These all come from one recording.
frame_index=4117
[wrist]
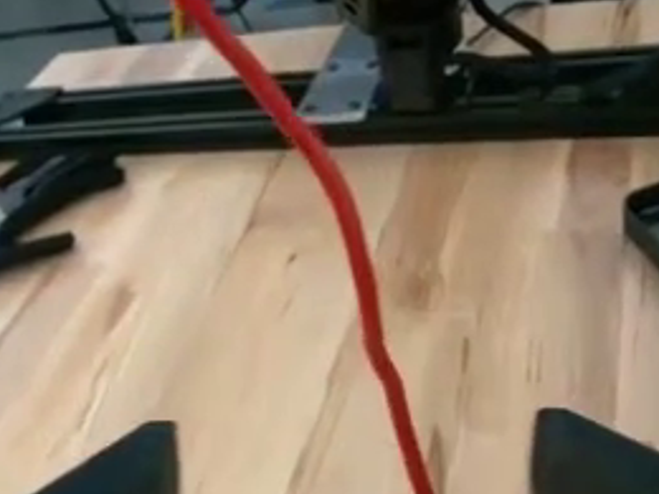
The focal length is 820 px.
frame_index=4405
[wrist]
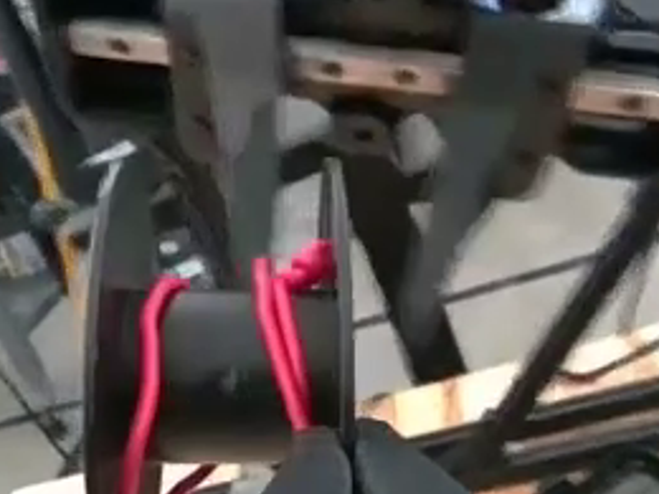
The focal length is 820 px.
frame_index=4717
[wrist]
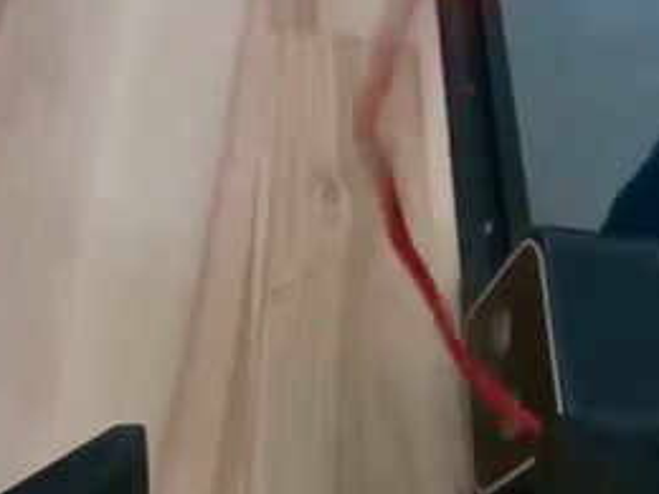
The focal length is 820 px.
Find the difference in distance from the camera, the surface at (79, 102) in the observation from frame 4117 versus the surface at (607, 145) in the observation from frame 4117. ~17.8 cm.
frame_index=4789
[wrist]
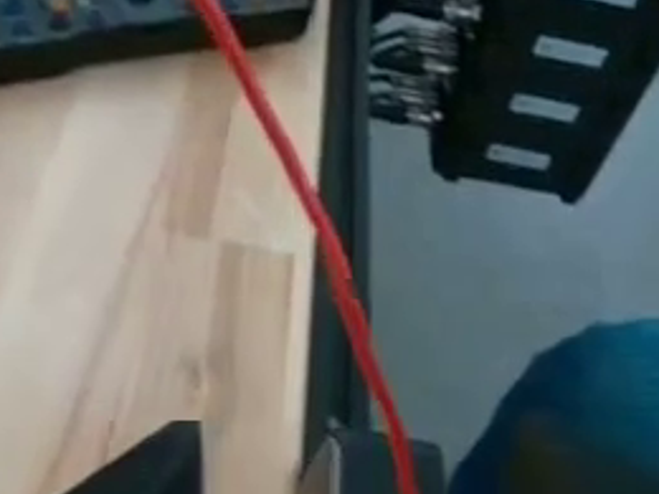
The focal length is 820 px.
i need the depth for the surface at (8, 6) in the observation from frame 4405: ~102.5 cm.
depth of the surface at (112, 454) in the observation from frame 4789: ~21.9 cm.
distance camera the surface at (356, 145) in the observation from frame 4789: ~34.1 cm.
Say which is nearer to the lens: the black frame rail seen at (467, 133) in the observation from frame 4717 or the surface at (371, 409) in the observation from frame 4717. The surface at (371, 409) in the observation from frame 4717.
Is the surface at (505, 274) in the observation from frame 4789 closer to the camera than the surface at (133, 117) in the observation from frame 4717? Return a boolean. False
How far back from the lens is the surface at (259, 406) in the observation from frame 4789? ~24.1 cm.
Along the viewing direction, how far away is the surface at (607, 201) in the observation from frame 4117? ~47.2 cm.
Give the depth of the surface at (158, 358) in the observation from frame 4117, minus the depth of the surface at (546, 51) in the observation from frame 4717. -86.8 cm.
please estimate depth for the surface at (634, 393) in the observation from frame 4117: ~36.6 cm.
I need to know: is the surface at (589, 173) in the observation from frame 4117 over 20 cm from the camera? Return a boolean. True
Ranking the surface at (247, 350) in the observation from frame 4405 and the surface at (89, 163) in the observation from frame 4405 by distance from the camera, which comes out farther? The surface at (89, 163) in the observation from frame 4405.
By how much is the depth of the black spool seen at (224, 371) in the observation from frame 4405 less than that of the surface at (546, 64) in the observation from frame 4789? 44.6 cm.
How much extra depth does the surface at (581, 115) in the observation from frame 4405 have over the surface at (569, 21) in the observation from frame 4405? ~4.4 cm.
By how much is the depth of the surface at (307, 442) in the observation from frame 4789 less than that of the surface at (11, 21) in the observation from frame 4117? 303.6 cm.
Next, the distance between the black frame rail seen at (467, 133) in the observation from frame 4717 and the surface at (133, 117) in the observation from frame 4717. ~9.5 cm.
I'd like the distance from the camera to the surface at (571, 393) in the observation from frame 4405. ~72.7 cm.
